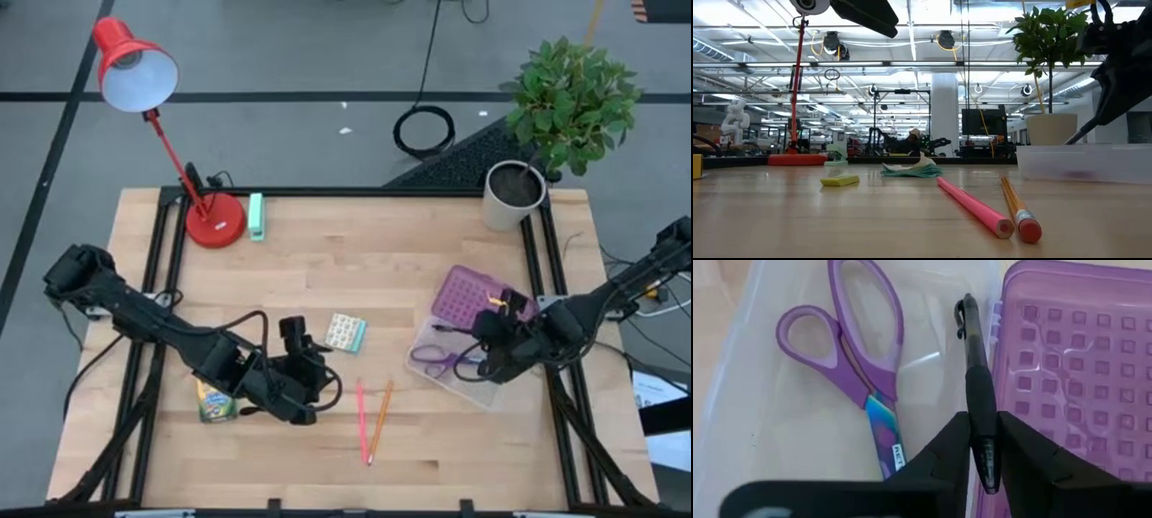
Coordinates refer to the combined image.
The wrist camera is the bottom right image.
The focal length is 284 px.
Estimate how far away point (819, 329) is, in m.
0.182
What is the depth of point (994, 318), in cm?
17.2
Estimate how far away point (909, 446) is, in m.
0.175
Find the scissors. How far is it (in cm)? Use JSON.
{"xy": [860, 364], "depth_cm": 17.1}
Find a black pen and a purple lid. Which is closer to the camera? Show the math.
Black pen: pixel (976, 412), depth ≈ 10.0 cm
Purple lid: pixel (1102, 364), depth ≈ 18.9 cm
Comparison: 10.0 < 18.9
Closer to the camera: black pen
